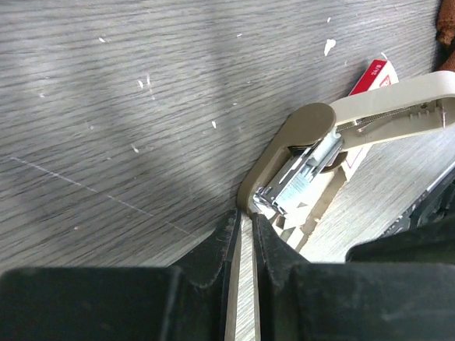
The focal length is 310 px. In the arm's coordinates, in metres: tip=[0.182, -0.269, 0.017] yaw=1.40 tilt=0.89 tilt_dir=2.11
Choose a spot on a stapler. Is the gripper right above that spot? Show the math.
Stapler: at (428, 103)
Spot straight below the gripper: (244, 217)
Error right in the image ~ 0.061 m
Error up in the image ~ 0.056 m
Image right, in the arm's axes = (cos(yaw), sin(yaw)) = (cos(1.40), sin(1.40)) = (0.170, 0.985)
Image up, in the arm's axes = (-sin(yaw), cos(yaw)) = (-0.985, 0.170)
Move = error right * image right + error up * image up = 0.061 * (0.170, 0.985) + 0.056 * (-0.985, 0.170) = (-0.045, 0.070) m
Goal = tip + move = (0.182, -0.269) + (-0.045, 0.070) = (0.137, -0.199) m
Distance to move = sqrt((-0.045)**2 + 0.070**2) = 0.083 m
Lined up (within 0.02 m)? 0.083 >= 0.02, so no
